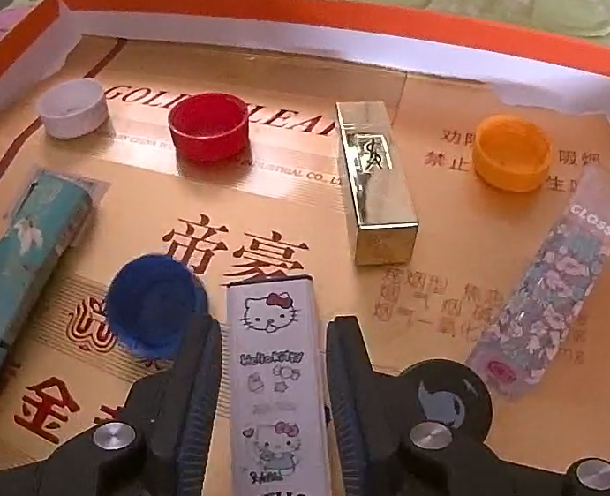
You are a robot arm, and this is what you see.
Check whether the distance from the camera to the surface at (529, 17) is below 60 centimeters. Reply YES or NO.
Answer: YES
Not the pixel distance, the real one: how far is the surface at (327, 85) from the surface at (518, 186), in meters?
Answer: They're about 0.091 meters apart.
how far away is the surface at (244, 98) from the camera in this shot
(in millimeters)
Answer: Somewhere near 221 millimeters.
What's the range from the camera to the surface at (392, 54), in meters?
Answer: Roughly 0.219 meters.
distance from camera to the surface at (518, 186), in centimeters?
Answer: Close to 17.9 centimeters.
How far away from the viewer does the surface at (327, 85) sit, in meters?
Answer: 0.222 meters or so.
